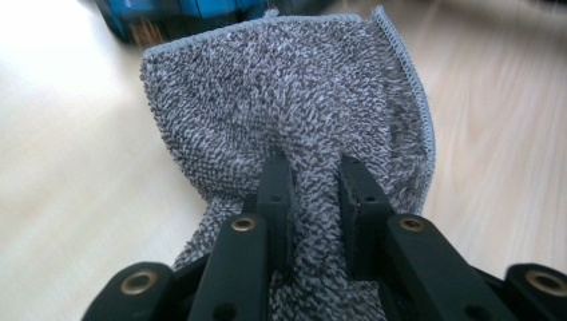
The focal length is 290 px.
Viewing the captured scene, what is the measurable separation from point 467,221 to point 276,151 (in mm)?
126

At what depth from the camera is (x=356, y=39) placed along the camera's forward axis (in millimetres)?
131

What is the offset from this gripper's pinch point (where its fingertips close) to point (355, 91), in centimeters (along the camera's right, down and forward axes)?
(1.9, -3.5, 0.2)

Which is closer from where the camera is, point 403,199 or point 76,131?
point 403,199

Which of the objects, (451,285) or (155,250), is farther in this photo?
(155,250)

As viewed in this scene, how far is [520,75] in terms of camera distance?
228mm

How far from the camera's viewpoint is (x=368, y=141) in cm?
10.5

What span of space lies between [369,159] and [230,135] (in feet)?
0.164

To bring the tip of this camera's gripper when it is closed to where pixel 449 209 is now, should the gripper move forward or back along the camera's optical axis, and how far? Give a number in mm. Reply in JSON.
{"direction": "forward", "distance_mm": 50}

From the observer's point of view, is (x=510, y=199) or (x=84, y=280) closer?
(x=84, y=280)

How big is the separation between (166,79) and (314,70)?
58mm

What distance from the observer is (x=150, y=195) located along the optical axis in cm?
14.6

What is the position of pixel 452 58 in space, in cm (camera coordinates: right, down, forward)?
(13.3, -8.1, 22.7)

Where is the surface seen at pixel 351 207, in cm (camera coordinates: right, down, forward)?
(1.8, 1.3, 7.8)

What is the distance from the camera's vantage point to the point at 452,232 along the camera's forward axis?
0.516 ft

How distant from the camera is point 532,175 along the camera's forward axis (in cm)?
18.2

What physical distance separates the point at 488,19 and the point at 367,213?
0.935 feet

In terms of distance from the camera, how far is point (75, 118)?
0.528ft

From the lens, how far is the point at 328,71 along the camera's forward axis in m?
0.119

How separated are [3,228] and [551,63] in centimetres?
38.4

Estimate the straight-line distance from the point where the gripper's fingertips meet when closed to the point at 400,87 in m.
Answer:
0.053

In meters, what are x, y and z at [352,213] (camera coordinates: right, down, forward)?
(0.018, 0.014, 0.077)

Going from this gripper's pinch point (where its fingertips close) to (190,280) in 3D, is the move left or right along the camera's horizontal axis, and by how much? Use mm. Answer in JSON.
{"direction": "left", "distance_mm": 30}

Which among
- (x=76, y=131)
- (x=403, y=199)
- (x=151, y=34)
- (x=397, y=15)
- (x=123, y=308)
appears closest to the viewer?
(x=123, y=308)

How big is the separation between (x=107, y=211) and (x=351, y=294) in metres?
0.120

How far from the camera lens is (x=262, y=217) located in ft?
0.244

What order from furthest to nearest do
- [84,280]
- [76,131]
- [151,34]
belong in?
1. [151,34]
2. [76,131]
3. [84,280]
